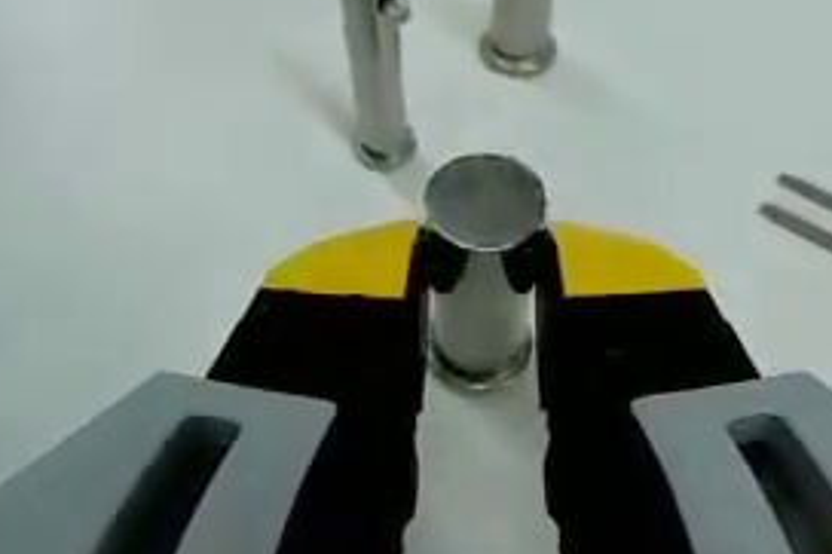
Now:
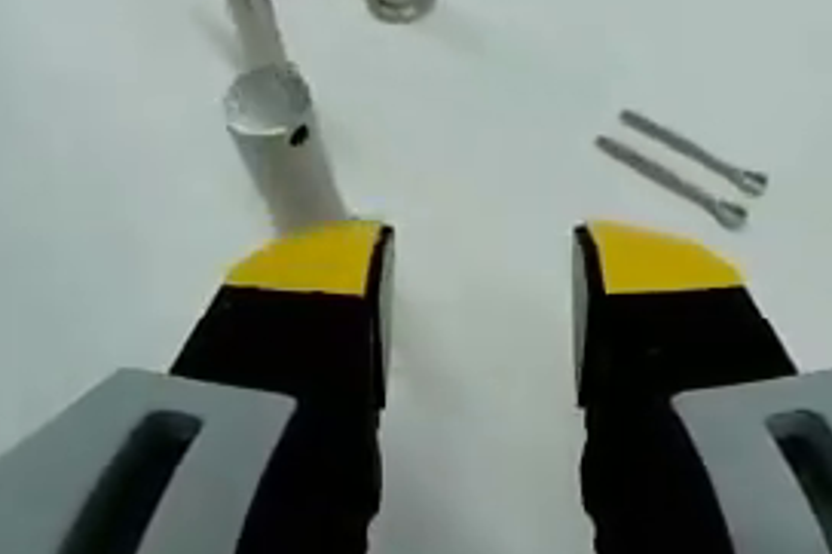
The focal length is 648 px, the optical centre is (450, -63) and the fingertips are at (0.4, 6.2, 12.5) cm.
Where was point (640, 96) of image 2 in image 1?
[784, 154]
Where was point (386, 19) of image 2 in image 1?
[503, 73]
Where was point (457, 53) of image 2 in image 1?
[580, 109]
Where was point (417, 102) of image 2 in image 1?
[555, 170]
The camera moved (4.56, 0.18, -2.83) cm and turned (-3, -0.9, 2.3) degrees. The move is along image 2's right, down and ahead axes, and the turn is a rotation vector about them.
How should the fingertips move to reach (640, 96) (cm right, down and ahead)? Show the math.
Match in image 1: (784, 154)
Lens distortion: too large to triangulate
Depth ≈ 20.5 cm
Right of the camera ≈ 6.4 cm
Down from the camera ≈ 5.3 cm
From the fingertips = (right, down, depth) - fingertips = (6.4, 5.3, 20.5) - (0.4, 6.2, 12.5) = (6.0, -0.9, 8.0) cm
Between the fingers? no
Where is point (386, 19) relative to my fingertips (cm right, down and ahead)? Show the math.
Match in image 1: (503, 73)
Lens distortion: small
Without the rotation = (503, 73) rotated by (3, 0.9, -2.3) degrees = (517, 36)
Shift in x = 517 - 386 = 131 px
Pixels from centre = 517 - 450 = 67 px
Depth = (focal length · move right - pixels from centre · move ahead) / shift = (648 · 4.56 - 67 · (-2.83)) / 131 = (2954.88 - (-189.61)) / 131 = 3144.49 / 131 = 24.0 cm
Right of the camera = (x - centre x) · depth / focal length = (386 - 450) · 24.0 / 648 = -2.4 cm
Down from the camera = (y - centre y) · depth / focal length = (19 - (-63)) · 24.0 / 648 = 3.0 cm
From the fingertips = (right, down, depth) - fingertips = (-2.4, 3.0, 24.0) - (0.4, 6.2, 12.5) = (-2.8, -3.2, 11.5) cm
Between the fingers? no
